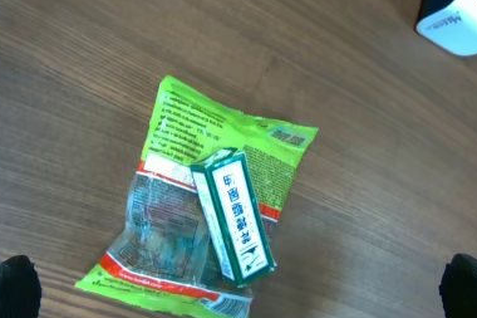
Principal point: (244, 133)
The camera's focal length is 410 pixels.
Write the position of the green packet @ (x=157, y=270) relative to the camera as x, y, z, in inches, using the axes x right, y down, z forward.
Answer: (-2.3, 3.7, 11.1)
